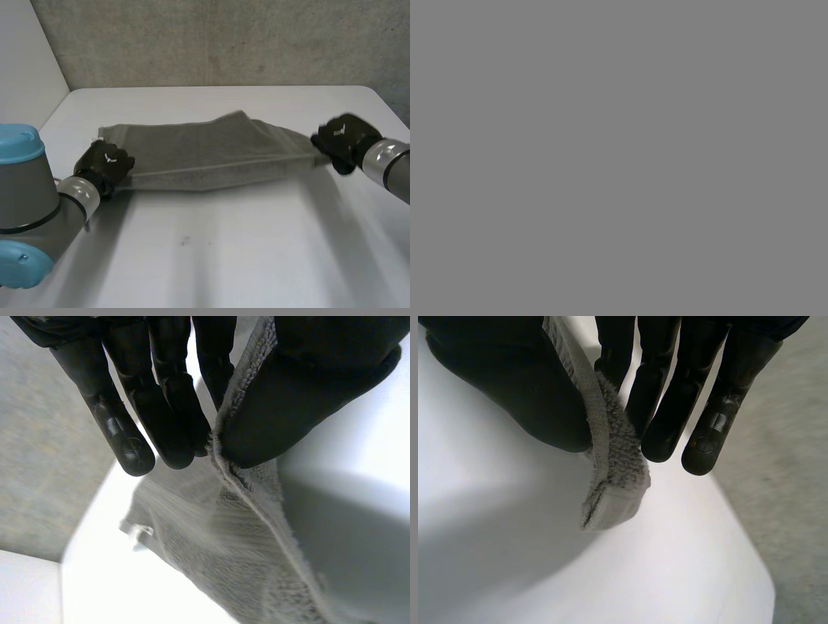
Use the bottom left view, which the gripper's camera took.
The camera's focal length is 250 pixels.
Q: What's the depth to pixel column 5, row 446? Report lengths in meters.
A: 0.546 meters
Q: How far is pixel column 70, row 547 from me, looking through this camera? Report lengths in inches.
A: 24.9 inches
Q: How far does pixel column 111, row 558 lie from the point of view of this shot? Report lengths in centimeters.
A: 44.7 centimeters
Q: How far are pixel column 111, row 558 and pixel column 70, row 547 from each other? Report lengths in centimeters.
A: 25.6 centimeters
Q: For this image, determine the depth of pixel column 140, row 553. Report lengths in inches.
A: 15.1 inches
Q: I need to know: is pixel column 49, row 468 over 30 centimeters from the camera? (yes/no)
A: yes
